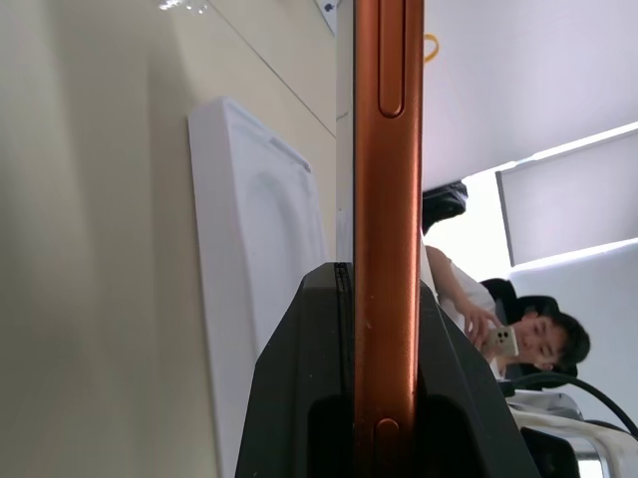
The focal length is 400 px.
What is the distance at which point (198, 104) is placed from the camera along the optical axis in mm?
191

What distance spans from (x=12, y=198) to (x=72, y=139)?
3.0 cm

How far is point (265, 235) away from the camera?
0.21 metres

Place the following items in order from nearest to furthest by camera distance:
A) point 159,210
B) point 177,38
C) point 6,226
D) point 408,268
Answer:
point 408,268 → point 6,226 → point 159,210 → point 177,38

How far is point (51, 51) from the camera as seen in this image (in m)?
0.12

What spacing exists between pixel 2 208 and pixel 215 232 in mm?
83

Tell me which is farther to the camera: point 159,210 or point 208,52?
point 208,52

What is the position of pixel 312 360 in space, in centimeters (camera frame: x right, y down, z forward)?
(-0.1, 2.1, 6.5)

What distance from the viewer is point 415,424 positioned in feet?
0.19

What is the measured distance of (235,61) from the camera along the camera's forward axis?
24.3 cm

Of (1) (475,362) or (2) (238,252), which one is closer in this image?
(1) (475,362)

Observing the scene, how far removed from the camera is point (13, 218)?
99mm

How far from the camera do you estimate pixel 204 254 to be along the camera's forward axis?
0.16m

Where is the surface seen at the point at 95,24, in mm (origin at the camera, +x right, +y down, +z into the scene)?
(-83, -80, 145)

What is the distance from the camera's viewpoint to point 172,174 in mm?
161

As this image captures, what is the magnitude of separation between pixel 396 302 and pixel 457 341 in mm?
23

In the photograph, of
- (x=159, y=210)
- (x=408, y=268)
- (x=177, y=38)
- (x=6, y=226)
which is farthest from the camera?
(x=177, y=38)

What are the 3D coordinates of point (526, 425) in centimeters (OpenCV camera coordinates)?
(12.3, 11.1, 22.8)

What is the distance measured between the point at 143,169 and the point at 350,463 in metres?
0.13

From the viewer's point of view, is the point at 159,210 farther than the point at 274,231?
No

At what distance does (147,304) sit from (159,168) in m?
0.06

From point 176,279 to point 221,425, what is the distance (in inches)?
2.25

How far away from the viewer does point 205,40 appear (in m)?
0.21
